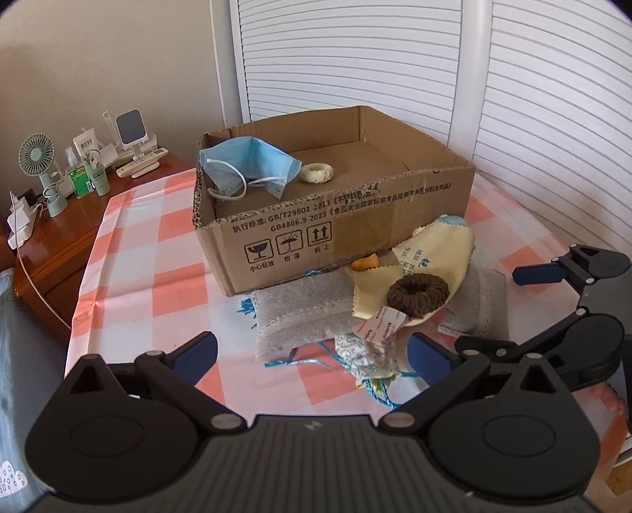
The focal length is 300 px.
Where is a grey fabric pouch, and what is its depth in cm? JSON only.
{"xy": [310, 309], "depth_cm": 20.9}
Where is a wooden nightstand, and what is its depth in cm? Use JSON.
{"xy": [64, 234], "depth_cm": 43.7}
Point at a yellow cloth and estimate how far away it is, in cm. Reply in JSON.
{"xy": [439, 248], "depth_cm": 22.7}
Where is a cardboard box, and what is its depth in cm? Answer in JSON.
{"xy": [395, 178], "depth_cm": 21.6}
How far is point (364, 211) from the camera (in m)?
0.228
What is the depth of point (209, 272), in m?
0.268
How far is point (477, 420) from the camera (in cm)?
5.4
